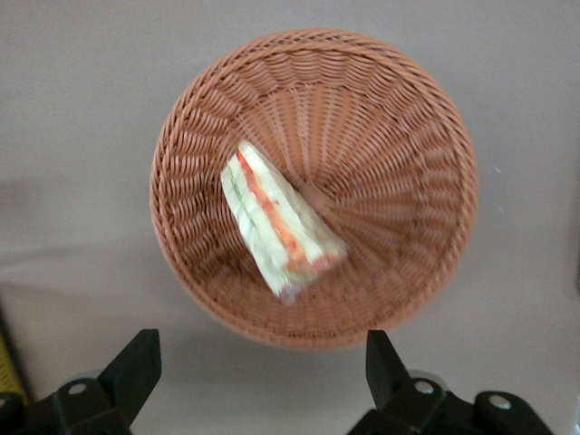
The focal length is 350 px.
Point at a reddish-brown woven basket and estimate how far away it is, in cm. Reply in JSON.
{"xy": [411, 195], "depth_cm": 35.0}
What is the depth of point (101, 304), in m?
0.41
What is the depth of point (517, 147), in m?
0.35
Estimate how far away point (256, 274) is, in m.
0.38
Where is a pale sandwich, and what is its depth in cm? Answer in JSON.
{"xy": [279, 222], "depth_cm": 27.0}
